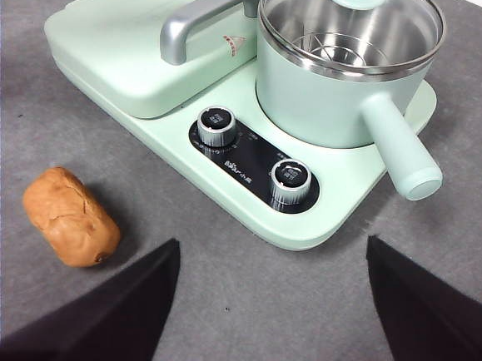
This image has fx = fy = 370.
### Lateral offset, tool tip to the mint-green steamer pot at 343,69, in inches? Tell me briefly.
Roughly 2.0 in to the right.

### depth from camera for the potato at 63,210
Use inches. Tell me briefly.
11.7 in.

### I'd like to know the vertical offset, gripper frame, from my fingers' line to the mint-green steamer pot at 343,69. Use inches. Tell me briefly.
The mint-green steamer pot at 343,69 is 1.4 in up.

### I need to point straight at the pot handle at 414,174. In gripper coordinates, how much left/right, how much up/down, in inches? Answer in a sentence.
Move the gripper 3.7 in to the right and 1.1 in down.

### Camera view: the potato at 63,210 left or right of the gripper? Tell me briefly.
For the potato at 63,210, it's left.

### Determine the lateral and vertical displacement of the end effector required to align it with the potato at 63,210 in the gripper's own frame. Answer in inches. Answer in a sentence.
The gripper should go 6.5 in to the left and 2.8 in down.

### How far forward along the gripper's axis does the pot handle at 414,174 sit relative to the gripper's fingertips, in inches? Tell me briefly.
Still 5.0 in.

